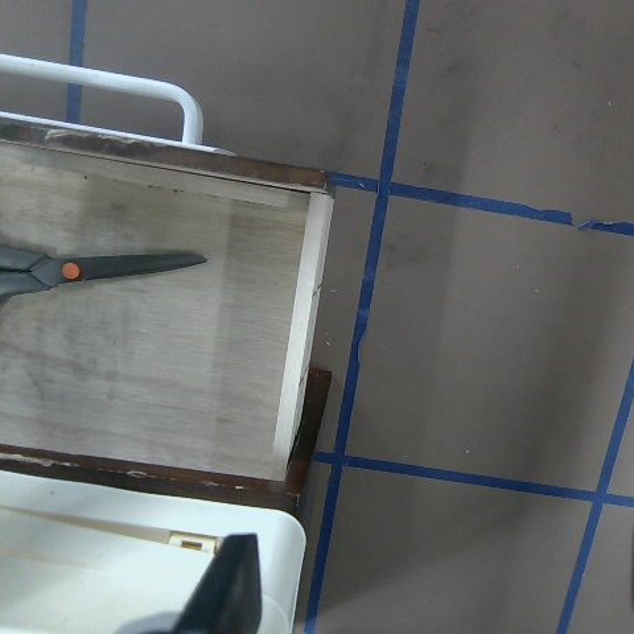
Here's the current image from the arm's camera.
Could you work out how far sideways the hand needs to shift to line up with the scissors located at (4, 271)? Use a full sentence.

The lateral move that lines the hand up with the scissors located at (4, 271) is 24.4 cm left.

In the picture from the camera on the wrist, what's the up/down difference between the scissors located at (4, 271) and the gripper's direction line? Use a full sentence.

The up/down offset of the scissors located at (4, 271) from the tool axis, in the tool frame, is 6.7 cm up.

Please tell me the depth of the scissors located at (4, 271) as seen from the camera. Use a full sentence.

The estimated depth of the scissors located at (4, 271) from the camera is 36.0 cm.

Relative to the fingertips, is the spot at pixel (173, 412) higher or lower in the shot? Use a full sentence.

In the shot, the spot at pixel (173, 412) appears higher than the fingertips.

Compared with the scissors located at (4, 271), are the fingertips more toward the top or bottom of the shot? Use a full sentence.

The fingertips are nearer the bottom of the shot than the scissors located at (4, 271).

